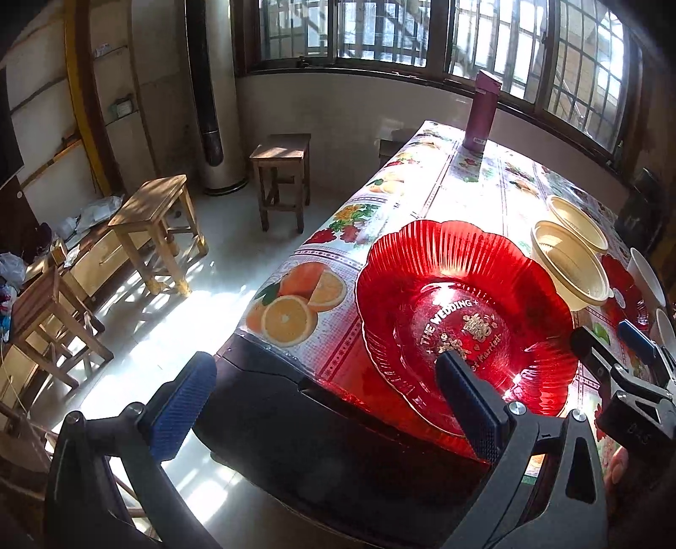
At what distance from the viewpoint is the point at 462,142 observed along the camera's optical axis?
0.537m

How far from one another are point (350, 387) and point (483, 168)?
0.527 metres

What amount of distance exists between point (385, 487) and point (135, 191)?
1887 millimetres

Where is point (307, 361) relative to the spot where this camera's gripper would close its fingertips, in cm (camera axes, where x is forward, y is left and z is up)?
(4.2, 1.1, -2.3)

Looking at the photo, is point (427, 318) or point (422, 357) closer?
point (422, 357)

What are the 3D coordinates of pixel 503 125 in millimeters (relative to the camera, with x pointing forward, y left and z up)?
(913, -901, 763)

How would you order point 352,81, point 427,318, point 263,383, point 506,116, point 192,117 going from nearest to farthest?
1. point 263,383
2. point 427,318
3. point 506,116
4. point 352,81
5. point 192,117

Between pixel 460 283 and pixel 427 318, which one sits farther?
pixel 460 283

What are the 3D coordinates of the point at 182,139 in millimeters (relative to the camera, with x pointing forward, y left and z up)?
(1421, 978, 945)

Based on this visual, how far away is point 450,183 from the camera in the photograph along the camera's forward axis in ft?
1.216

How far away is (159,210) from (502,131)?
5.302ft

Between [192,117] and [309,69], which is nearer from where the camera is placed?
[309,69]

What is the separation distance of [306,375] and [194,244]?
1.235 meters

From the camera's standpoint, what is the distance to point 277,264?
1.279 metres

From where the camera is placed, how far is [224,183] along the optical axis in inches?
66.42

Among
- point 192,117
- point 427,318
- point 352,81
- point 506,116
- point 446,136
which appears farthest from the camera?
point 192,117

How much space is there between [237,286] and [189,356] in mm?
398

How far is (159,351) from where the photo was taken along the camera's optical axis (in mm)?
931

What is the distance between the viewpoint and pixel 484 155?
0.510 m

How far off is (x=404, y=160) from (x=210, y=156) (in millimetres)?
1558

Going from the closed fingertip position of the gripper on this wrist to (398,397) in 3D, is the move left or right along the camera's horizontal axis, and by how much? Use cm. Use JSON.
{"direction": "right", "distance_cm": 5.0}

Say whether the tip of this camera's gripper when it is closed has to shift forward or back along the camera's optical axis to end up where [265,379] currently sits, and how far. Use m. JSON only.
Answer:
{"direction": "forward", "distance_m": 0.035}

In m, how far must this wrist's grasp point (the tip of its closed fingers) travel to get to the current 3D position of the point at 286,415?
0.063

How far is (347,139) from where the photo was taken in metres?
1.428

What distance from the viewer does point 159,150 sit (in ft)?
4.323

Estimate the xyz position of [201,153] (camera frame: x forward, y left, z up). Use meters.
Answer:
(1.507, 0.845, 0.851)

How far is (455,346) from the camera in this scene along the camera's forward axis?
0.185m
